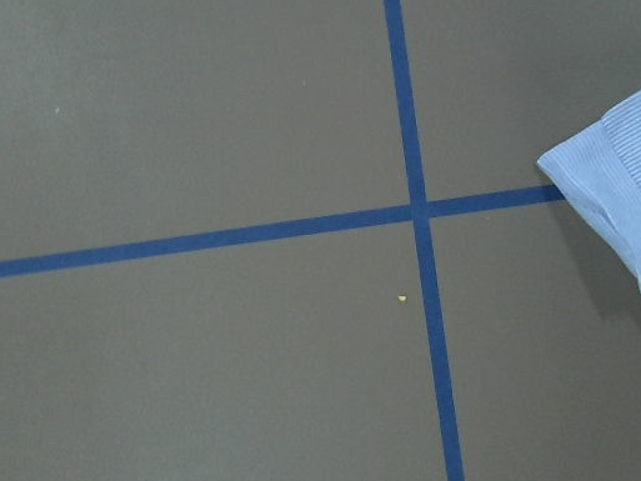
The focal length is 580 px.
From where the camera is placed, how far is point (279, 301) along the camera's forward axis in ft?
1.165

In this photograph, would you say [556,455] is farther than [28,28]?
No

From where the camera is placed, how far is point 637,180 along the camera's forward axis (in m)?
0.326

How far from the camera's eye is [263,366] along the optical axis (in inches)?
14.02

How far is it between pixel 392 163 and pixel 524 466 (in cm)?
19.4

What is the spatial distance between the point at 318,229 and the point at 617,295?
7.09 inches

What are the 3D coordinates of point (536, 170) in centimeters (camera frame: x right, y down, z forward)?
(12.8, -4.1, 33.8)

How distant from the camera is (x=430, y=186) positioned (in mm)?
345

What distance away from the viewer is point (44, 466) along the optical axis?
372 millimetres

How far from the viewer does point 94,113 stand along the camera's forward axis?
370 millimetres

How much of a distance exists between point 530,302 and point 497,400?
2.37 inches

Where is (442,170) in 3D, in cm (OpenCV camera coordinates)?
(7.3, -4.2, 34.4)

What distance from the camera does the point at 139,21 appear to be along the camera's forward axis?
1.203ft

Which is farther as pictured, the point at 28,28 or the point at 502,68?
the point at 28,28

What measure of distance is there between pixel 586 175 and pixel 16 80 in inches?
14.00

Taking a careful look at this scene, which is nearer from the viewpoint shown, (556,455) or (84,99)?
(556,455)

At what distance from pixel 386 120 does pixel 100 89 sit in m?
0.181

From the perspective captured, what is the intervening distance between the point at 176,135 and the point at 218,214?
0.056 meters

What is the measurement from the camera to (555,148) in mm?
331

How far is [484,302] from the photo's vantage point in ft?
1.118

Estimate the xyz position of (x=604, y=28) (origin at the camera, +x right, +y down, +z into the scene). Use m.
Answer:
(0.168, -0.126, 0.333)
